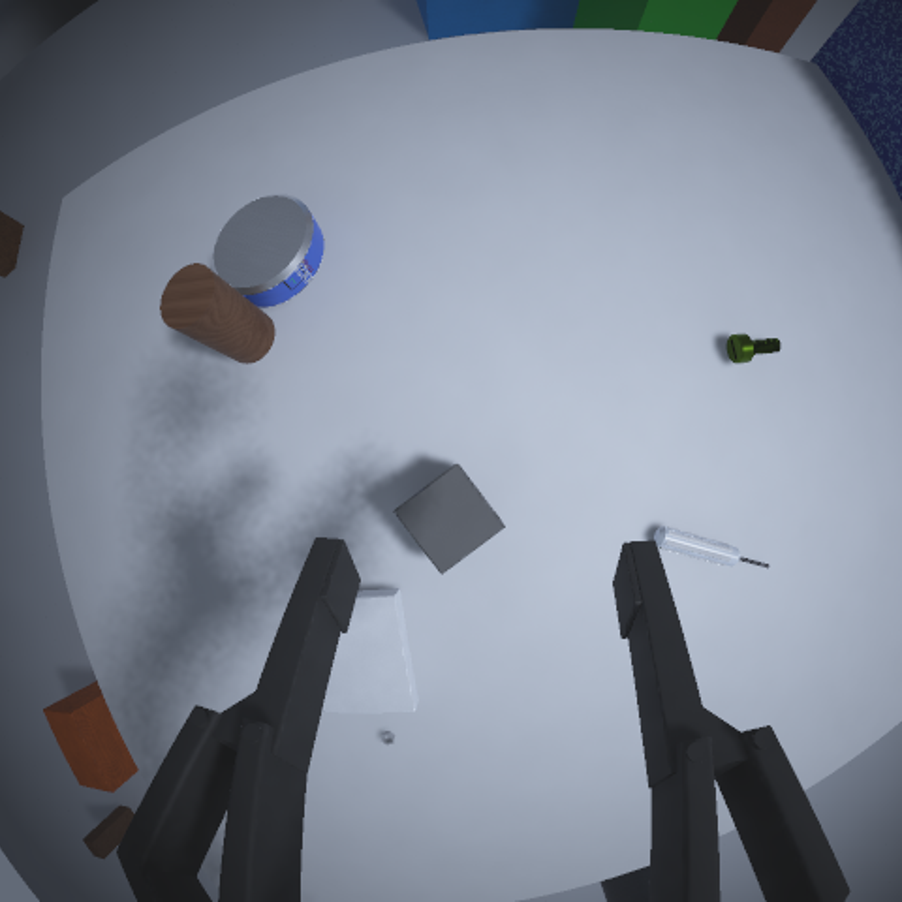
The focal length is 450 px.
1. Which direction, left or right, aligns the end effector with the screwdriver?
right
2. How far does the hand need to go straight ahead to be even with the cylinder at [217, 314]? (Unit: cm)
roughly 14.0 cm
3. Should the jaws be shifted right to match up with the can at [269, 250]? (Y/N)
N
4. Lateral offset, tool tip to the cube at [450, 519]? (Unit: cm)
2.8 cm to the left
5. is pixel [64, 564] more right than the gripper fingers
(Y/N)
N
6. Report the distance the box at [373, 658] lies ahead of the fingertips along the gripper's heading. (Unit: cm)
roughly 4.6 cm
